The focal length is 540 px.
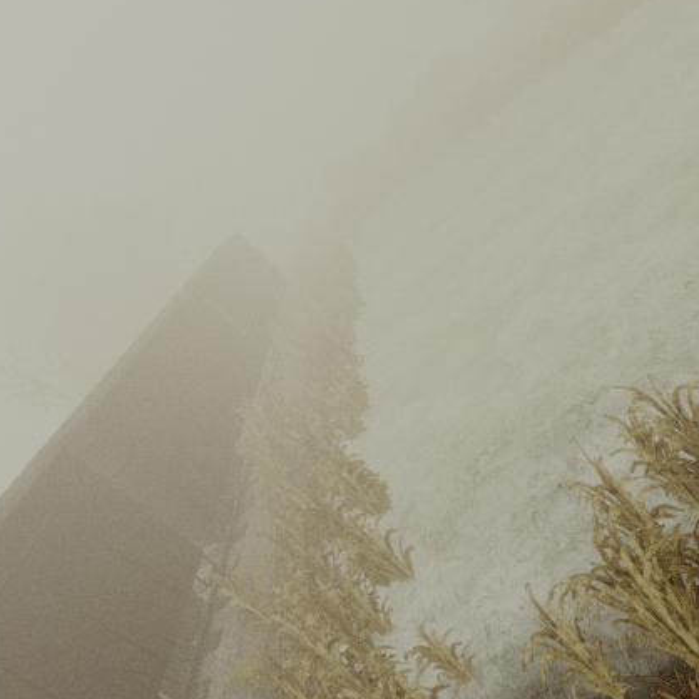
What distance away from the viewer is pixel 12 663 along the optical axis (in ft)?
22.5

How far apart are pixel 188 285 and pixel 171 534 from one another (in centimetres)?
1224

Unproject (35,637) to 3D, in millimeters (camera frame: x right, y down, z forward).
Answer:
(-4679, 4305, 7323)

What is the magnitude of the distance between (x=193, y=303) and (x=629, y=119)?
14679 millimetres

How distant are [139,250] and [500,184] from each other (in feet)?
92.1

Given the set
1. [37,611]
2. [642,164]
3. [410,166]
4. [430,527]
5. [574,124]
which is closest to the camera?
[37,611]

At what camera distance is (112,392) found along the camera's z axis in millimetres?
12104

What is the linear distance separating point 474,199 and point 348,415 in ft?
40.8

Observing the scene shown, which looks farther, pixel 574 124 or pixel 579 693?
pixel 574 124

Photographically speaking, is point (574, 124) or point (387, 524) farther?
point (574, 124)

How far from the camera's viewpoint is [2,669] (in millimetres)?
6690

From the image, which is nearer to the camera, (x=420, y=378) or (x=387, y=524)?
(x=387, y=524)

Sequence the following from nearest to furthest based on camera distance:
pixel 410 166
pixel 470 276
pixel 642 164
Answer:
pixel 642 164 < pixel 470 276 < pixel 410 166

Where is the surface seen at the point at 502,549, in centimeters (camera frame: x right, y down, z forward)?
(233, 311, 837)

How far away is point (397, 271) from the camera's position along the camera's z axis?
23229 millimetres

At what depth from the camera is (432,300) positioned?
18.3 metres

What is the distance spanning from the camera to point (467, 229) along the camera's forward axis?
812 inches

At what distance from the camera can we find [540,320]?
12733mm

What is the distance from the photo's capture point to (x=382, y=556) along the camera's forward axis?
8.80 metres

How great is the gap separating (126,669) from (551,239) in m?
14.1

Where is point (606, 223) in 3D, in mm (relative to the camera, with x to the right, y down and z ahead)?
(6140, -3008, 13866)
